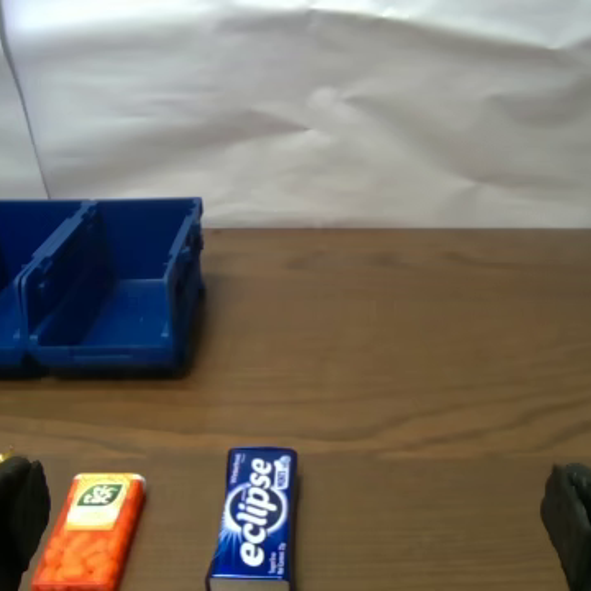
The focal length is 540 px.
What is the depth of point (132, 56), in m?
0.522
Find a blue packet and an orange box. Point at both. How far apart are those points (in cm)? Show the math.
Blue packet: pixel (256, 517), depth: about 26.0 cm
Orange box: pixel (92, 529), depth: about 26.3 cm
Offset in the image plane: about 8.1 cm
Depth offset = 26.3 - 26.0 = 0.3 cm
Total distance = sqrt(offset in the image plane^2 + depth offset^2) = sqrt(8.1^2 + 0.3^2) = 8.1 cm
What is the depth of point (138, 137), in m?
0.564
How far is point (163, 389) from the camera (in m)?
0.377
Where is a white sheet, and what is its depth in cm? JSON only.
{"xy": [435, 115], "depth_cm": 55.7}
